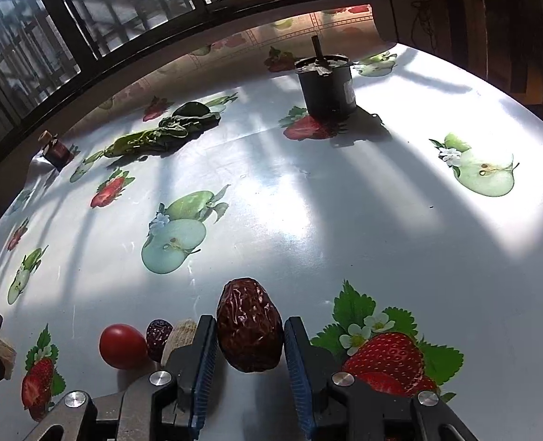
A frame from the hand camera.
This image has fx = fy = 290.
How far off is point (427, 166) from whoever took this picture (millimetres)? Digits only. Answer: 204
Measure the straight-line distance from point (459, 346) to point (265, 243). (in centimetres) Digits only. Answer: 13.8
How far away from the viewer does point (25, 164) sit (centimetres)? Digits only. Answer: 118.9
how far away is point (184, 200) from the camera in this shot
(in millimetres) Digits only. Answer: 260
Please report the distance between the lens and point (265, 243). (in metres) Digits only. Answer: 0.195
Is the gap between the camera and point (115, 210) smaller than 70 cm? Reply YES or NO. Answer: YES
